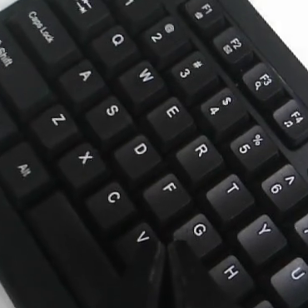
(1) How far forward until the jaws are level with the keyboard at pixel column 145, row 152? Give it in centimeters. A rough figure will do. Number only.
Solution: 5
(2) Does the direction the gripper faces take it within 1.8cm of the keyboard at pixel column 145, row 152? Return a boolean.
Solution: false
